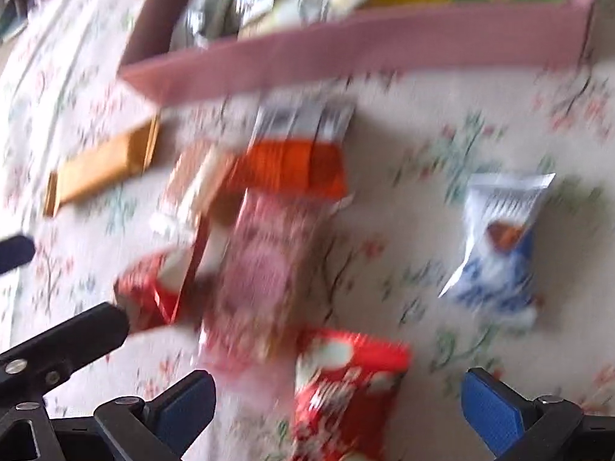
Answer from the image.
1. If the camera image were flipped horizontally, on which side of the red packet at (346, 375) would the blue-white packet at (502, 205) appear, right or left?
left
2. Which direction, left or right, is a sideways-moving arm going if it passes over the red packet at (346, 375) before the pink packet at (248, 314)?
left
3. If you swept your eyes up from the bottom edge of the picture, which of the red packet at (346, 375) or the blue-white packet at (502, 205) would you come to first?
the red packet
